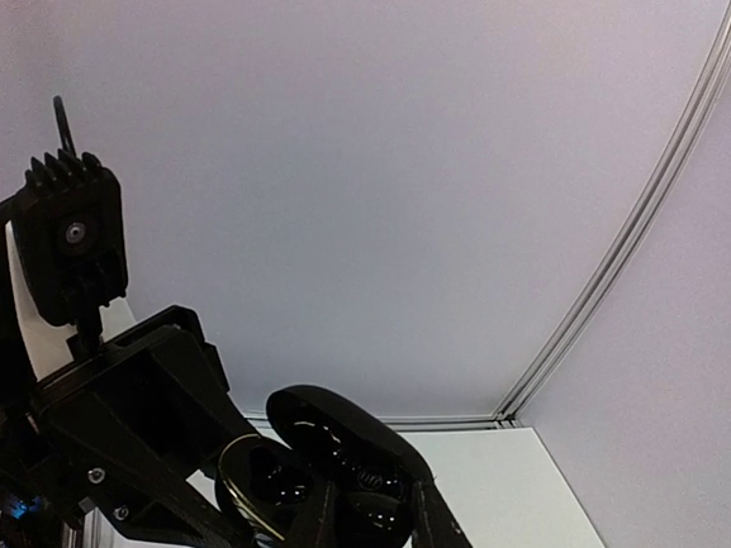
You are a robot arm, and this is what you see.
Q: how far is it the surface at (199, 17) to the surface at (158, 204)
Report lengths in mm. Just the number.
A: 200
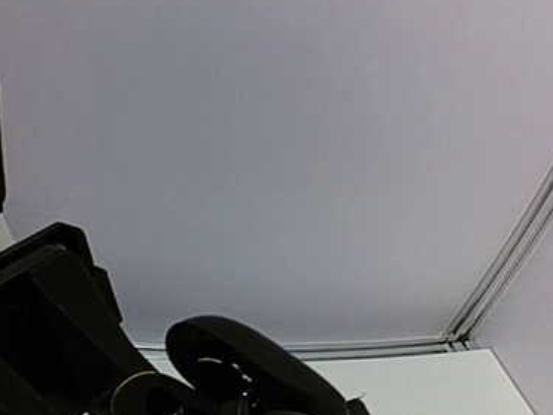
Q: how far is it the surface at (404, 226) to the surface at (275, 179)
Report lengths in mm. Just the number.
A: 198
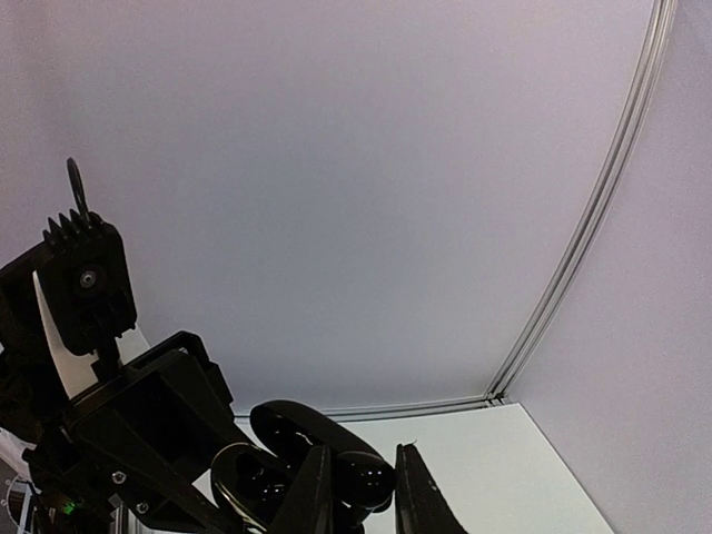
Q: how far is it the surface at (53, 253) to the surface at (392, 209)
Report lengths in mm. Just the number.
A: 436
